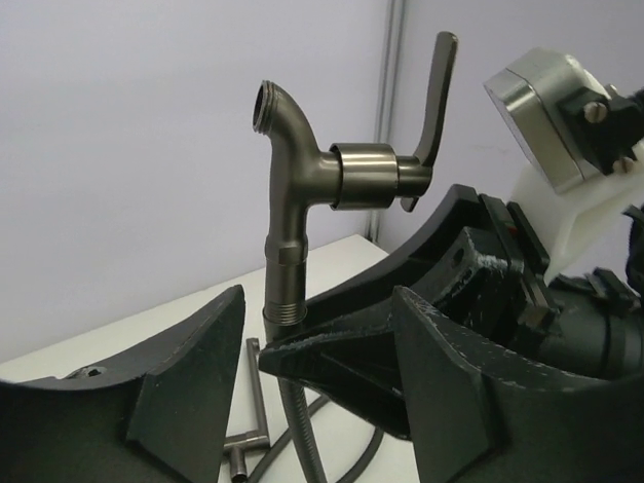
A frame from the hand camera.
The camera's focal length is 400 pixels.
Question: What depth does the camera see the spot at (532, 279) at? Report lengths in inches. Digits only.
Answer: 5.5

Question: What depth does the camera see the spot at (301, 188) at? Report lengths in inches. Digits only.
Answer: 6.3

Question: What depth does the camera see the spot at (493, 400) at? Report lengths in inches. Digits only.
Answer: 2.4

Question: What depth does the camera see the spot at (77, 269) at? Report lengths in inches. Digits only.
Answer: 25.1

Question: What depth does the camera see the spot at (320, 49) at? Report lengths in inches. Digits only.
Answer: 28.7

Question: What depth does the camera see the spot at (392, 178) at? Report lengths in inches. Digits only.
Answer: 6.5

